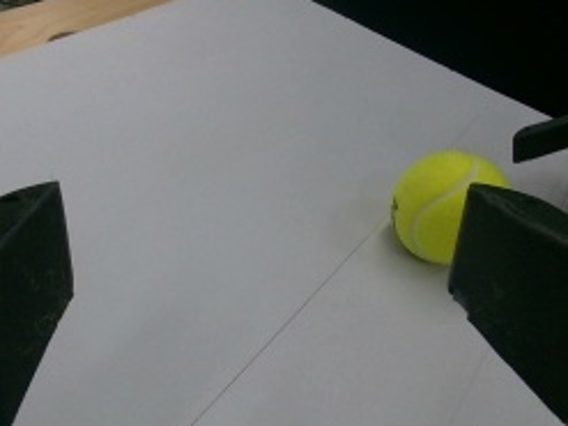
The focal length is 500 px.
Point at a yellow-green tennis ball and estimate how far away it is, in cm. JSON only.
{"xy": [435, 180], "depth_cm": 27.5}
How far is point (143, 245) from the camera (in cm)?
28.4
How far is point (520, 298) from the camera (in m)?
0.083
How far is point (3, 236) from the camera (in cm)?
7.9
